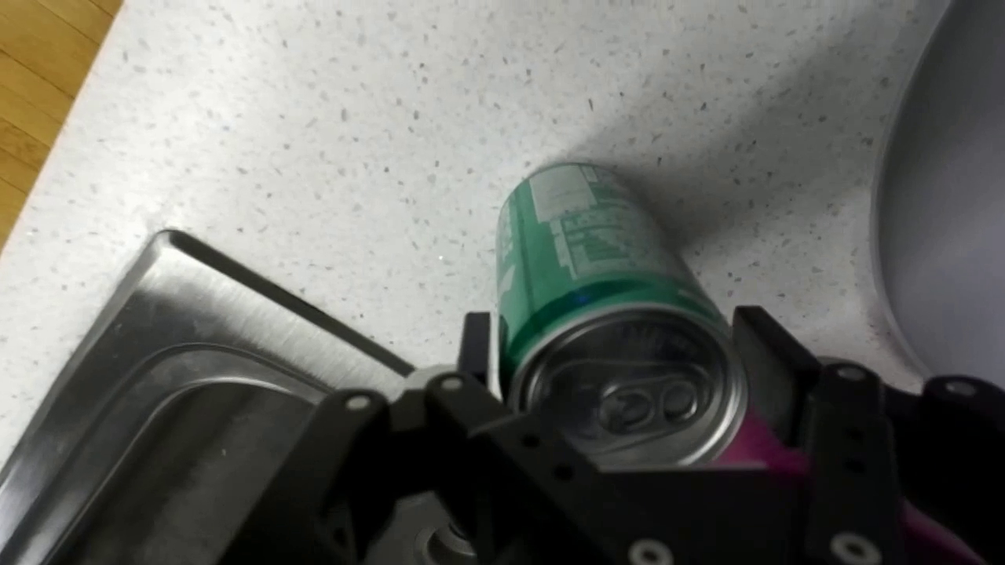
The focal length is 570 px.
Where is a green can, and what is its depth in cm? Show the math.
Location: (619, 362)
Edges: (499, 317), (719, 312)
Apparent size = √((719 - 499)² + (317 - 312)²) = 220 px
Real size ≈ 5.4 cm
Distance = focal length × real size / apparent size = 570 × 5.4 / 220 = 14.0 cm
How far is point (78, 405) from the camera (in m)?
0.256
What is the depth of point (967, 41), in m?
0.185
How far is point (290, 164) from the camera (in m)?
0.207
